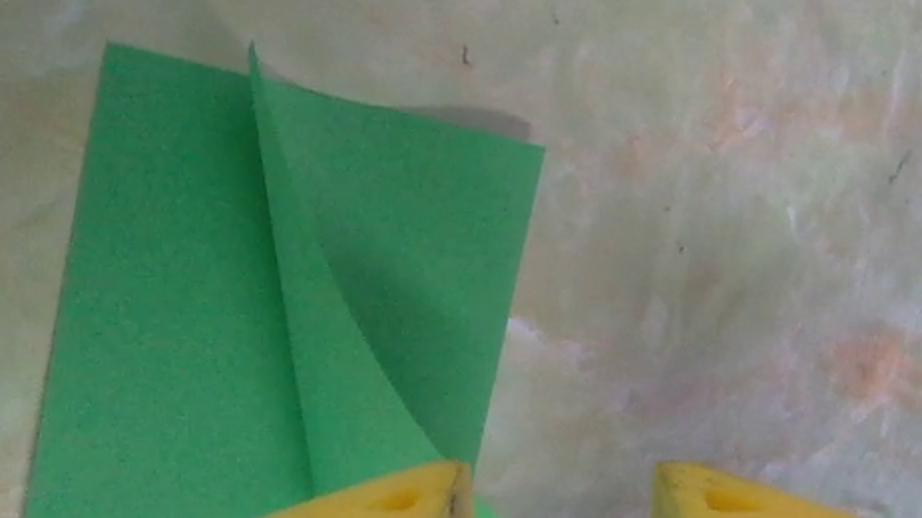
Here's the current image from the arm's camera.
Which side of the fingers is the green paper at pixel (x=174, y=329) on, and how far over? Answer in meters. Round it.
0.07 m to the left

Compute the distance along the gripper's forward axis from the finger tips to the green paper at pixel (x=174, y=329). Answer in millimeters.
approximately 39 mm

